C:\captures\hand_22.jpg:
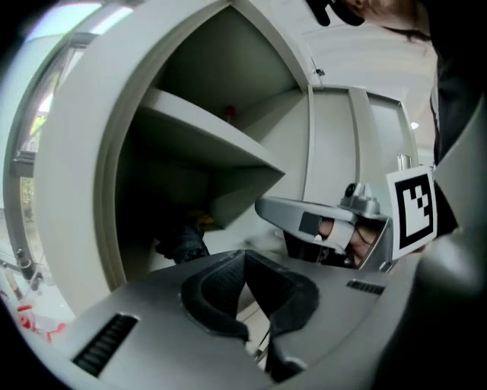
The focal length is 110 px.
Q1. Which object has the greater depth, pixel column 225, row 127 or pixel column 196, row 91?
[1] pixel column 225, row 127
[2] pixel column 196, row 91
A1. [2] pixel column 196, row 91

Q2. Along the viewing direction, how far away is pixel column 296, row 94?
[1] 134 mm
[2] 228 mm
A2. [2] 228 mm

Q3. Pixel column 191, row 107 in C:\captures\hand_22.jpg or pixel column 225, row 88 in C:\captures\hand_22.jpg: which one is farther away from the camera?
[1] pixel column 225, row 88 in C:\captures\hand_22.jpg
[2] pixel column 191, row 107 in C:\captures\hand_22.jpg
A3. [1] pixel column 225, row 88 in C:\captures\hand_22.jpg

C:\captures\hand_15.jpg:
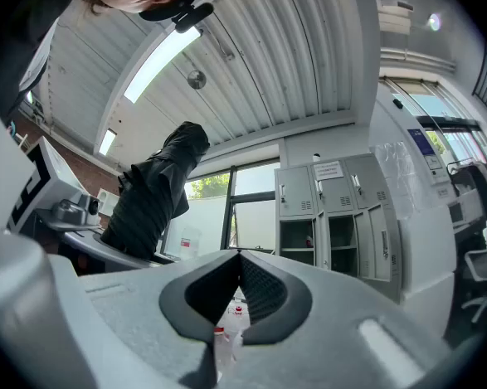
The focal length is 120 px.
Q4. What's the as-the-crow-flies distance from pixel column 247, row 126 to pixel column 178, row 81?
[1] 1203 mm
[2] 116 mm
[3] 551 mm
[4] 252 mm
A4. [1] 1203 mm

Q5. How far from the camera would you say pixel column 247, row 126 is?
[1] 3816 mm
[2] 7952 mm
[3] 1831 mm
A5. [3] 1831 mm

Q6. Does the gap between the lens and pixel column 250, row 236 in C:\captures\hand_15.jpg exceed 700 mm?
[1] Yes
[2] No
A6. [1] Yes

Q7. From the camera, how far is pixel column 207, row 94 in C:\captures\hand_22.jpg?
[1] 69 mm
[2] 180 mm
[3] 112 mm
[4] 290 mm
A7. [4] 290 mm

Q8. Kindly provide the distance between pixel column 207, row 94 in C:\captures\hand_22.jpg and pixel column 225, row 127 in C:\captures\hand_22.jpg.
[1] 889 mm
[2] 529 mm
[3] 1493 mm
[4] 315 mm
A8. [4] 315 mm

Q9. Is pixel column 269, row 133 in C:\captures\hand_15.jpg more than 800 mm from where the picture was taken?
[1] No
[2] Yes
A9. [2] Yes

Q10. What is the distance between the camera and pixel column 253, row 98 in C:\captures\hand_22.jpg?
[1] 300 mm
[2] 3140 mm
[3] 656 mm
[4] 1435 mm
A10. [1] 300 mm

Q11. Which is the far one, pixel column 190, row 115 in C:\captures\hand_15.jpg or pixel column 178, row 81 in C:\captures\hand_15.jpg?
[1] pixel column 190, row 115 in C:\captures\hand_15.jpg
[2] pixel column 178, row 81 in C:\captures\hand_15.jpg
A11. [1] pixel column 190, row 115 in C:\captures\hand_15.jpg

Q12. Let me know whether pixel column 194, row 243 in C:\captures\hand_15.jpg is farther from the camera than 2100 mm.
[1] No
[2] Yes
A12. [1] No

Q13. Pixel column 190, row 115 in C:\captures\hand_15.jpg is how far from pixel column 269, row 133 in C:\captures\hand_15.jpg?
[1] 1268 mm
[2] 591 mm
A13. [1] 1268 mm

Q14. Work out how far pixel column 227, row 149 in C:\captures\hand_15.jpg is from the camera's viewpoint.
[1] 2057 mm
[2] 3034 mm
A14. [1] 2057 mm

